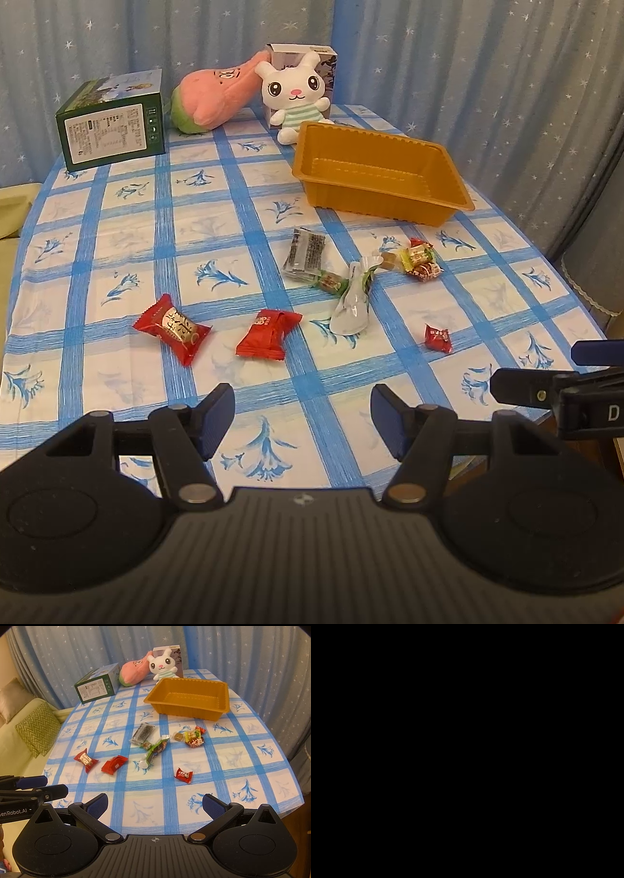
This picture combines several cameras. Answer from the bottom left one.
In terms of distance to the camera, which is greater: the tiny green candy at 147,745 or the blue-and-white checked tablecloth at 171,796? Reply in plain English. From the camera's viewpoint, the farther of the tiny green candy at 147,745 and the blue-and-white checked tablecloth at 171,796 is the tiny green candy.
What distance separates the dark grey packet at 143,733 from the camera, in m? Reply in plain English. Along the camera's viewing axis, the dark grey packet at 143,733 is 0.419m out.
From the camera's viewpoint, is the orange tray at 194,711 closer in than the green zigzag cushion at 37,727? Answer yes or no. Yes.
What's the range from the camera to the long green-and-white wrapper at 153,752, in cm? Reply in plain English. The range from the camera to the long green-and-white wrapper at 153,752 is 35.8cm.
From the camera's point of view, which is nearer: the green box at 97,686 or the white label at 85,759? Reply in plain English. For the green box at 97,686 versus the white label at 85,759, closer to the camera is the white label.
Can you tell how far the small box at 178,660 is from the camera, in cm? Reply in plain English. In camera coordinates, the small box at 178,660 has a depth of 58.3cm.
